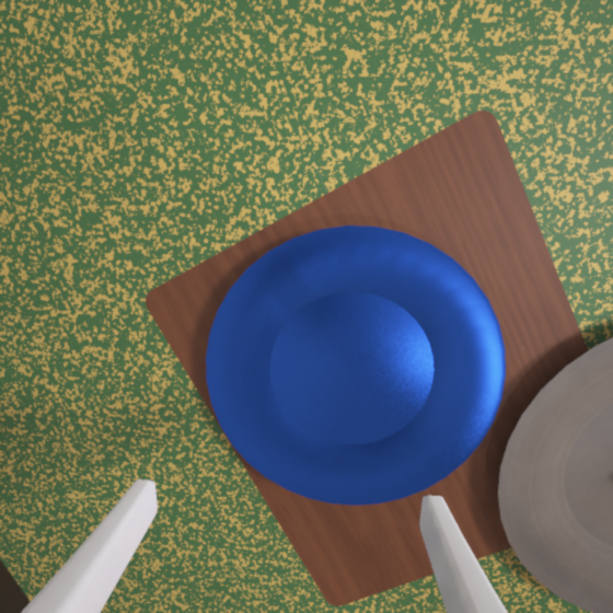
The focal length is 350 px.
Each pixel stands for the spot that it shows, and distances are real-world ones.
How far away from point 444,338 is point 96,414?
0.28 meters

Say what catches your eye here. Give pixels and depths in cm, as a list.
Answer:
- plate (356,365): 25.5 cm

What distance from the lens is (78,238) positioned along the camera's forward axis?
0.832 ft

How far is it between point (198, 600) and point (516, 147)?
1.466 feet

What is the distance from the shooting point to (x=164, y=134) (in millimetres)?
235

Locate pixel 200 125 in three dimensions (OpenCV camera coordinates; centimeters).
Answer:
(-7.1, -12.1, 23.2)

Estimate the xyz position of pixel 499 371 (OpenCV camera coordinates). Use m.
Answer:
(0.132, 0.045, 0.238)

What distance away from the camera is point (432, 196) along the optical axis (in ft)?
0.76

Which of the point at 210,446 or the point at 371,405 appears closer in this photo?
the point at 371,405

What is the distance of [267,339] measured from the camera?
253 mm

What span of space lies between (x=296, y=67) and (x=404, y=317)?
0.18 m

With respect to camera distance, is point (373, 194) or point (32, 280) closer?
point (373, 194)

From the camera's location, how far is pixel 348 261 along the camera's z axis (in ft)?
0.76

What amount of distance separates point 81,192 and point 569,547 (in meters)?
0.45

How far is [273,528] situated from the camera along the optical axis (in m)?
0.29

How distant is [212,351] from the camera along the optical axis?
249 millimetres

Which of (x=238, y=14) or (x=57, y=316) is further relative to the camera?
(x=57, y=316)

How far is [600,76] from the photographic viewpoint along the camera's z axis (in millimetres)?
211
